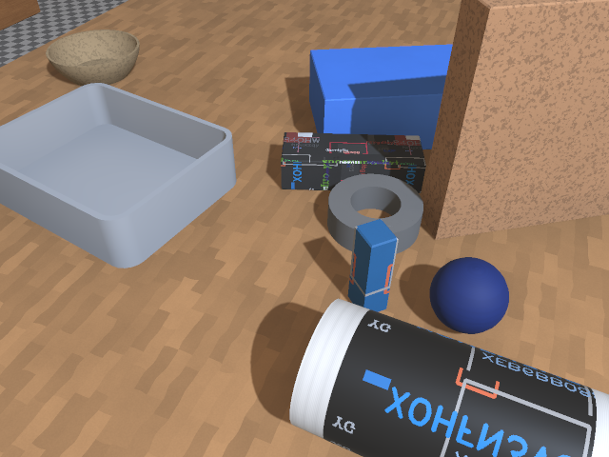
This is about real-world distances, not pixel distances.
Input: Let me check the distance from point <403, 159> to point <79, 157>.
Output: approx. 23.8 centimetres
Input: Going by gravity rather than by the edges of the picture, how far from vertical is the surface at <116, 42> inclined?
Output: approx. 25 degrees
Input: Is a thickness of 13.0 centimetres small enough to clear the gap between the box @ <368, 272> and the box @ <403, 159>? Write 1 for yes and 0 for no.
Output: 0
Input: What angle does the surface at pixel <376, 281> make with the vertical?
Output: approx. 0 degrees
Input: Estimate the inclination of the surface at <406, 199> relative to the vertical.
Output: approx. 90 degrees
